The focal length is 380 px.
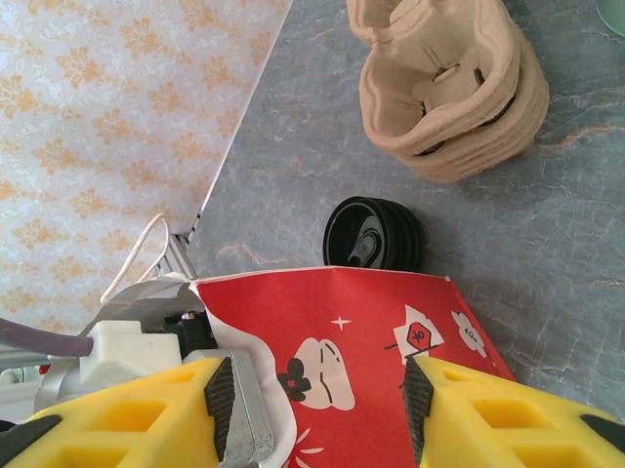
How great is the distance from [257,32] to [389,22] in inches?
15.61

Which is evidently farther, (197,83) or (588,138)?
(197,83)

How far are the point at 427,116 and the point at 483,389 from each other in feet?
0.648

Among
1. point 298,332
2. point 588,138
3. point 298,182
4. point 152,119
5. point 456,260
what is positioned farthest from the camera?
point 152,119

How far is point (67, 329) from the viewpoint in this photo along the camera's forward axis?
0.759m

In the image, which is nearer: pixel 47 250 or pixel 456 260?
pixel 456 260

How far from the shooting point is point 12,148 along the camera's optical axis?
54.3cm

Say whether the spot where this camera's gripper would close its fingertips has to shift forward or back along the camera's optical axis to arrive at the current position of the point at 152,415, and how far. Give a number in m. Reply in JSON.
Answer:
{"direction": "back", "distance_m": 0.023}

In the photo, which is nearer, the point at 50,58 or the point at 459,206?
the point at 459,206

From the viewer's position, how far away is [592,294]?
0.261 metres

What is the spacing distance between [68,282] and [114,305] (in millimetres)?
680

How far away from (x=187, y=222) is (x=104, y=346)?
676 mm

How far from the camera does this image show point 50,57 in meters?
0.510

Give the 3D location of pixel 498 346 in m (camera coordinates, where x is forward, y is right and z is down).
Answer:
(0.300, 0.144, 0.092)

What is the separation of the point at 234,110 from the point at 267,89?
137 mm

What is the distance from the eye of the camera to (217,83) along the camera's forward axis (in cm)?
65.1

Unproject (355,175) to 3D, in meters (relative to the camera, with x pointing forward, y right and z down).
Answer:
(0.430, 0.044, -0.063)

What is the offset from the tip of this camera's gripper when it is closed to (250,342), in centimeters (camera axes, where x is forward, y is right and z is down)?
(6.3, -2.7, 1.1)

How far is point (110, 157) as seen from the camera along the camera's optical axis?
2.048ft

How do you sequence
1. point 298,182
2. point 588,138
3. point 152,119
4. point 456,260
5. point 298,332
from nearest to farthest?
point 298,332 < point 588,138 < point 456,260 < point 298,182 < point 152,119

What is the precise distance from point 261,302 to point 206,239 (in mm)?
518

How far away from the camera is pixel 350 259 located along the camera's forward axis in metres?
0.361

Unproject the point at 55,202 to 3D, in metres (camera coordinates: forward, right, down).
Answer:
(0.614, -0.424, -0.046)

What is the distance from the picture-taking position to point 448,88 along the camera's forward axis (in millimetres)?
280

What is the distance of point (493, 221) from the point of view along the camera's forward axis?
315 millimetres

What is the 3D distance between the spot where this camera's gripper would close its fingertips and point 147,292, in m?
0.088

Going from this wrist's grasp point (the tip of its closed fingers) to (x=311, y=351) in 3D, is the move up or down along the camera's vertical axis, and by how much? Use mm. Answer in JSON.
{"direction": "down", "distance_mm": 20}
